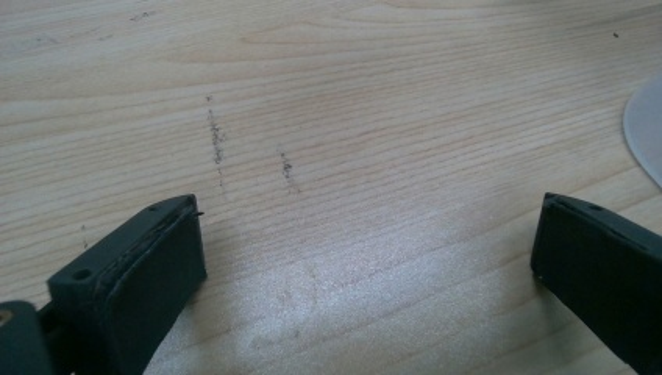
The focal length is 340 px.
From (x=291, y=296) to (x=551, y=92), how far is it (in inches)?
4.59

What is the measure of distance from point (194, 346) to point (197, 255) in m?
0.026

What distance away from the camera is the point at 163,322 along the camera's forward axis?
0.069 meters

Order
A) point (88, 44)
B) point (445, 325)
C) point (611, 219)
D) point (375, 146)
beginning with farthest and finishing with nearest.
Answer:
point (88, 44) > point (375, 146) > point (445, 325) > point (611, 219)

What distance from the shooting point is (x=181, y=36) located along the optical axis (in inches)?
5.41

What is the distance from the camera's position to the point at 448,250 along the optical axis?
0.098m

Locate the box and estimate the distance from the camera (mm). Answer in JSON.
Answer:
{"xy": [644, 130], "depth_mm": 116}

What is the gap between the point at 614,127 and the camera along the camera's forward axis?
0.117 metres

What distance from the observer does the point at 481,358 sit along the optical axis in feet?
0.280

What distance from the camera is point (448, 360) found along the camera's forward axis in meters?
0.085

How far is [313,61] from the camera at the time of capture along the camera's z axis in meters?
0.132

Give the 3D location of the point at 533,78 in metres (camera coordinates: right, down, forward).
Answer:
(0.076, -0.041, 0.127)

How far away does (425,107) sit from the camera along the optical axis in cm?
12.2

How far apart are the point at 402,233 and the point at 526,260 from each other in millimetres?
36

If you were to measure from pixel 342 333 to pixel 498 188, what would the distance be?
0.065 meters

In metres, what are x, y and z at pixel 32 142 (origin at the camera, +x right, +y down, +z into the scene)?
(-0.103, -0.015, 0.115)

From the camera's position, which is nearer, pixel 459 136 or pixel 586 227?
pixel 586 227
